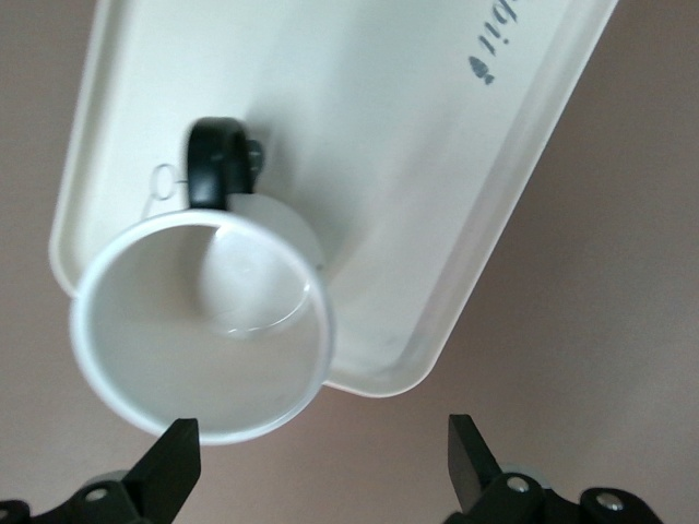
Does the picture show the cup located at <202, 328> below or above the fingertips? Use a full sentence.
In the picture, the cup located at <202, 328> is above the fingertips.
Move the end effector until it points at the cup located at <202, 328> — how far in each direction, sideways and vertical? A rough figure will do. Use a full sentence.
The lateral and vertical move bringing the gripper in line with the cup located at <202, 328> is 66 mm left and 27 mm up.
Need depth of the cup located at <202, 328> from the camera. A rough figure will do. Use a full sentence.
The cup located at <202, 328> lies at roughly 213 mm from the camera.
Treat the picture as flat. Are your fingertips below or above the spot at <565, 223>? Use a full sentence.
In the picture, the fingertips are below the spot at <565, 223>.
